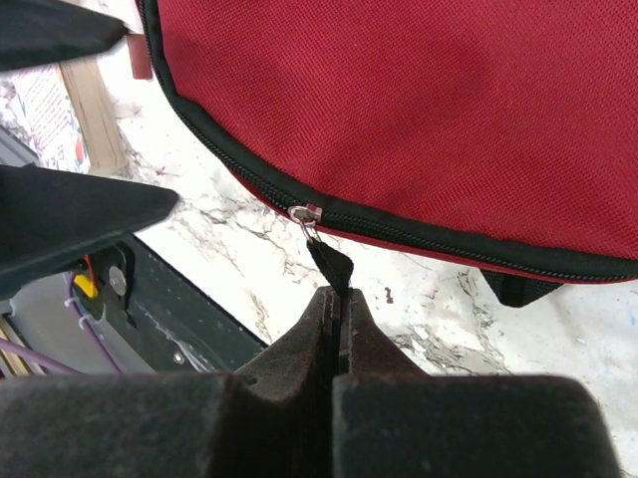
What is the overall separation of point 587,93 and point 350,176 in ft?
0.269

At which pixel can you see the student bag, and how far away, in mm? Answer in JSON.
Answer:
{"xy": [492, 119], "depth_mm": 143}

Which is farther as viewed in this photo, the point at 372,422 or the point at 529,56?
the point at 529,56

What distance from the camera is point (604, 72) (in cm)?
12.5

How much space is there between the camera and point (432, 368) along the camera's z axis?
22.9 cm

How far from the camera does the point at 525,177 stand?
13.8 centimetres

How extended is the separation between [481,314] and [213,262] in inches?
8.23

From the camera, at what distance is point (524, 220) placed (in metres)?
0.138

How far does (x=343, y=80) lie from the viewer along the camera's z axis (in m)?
0.157

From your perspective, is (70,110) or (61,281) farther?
(61,281)

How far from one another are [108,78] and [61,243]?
0.905ft

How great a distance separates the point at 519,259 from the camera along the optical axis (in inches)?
5.35

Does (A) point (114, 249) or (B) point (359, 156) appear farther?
(A) point (114, 249)

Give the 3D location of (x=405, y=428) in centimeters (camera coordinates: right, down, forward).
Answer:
(0.6, 1.4, 3.1)

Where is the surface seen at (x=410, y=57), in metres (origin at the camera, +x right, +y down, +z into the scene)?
(0.033, -0.065, 0.152)

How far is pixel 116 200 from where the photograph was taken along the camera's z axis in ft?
0.541

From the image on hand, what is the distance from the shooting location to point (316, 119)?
0.160 meters

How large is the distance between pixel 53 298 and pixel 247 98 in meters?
0.545
